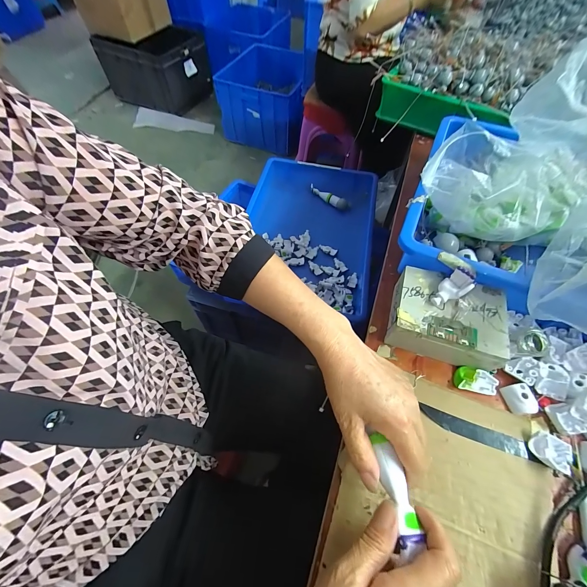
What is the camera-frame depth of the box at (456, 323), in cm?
34.2
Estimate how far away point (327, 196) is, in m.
0.91
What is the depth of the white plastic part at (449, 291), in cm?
32.1
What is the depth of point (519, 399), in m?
0.30
